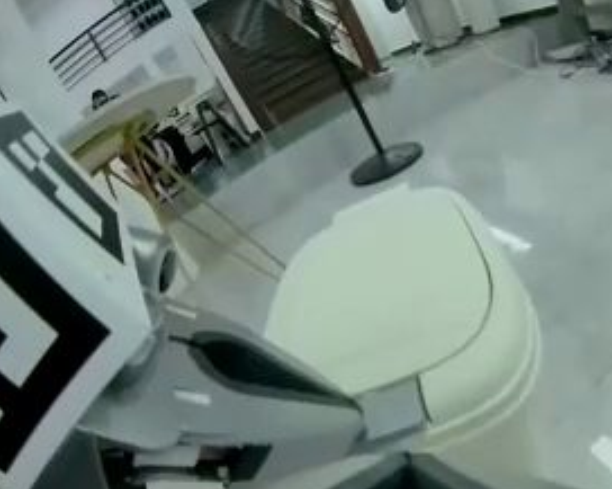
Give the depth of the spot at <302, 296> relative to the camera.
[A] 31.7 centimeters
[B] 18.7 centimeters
[A] 31.7 centimeters
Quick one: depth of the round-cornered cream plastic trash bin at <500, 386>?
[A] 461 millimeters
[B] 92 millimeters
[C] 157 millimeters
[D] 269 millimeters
[C] 157 millimeters
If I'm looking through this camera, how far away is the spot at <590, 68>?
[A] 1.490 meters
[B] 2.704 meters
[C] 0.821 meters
[A] 1.490 meters
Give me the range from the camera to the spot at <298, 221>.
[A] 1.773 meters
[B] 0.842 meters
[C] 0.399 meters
[A] 1.773 meters
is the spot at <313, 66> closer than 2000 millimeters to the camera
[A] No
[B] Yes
[A] No
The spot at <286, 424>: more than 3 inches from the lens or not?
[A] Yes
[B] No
[A] Yes
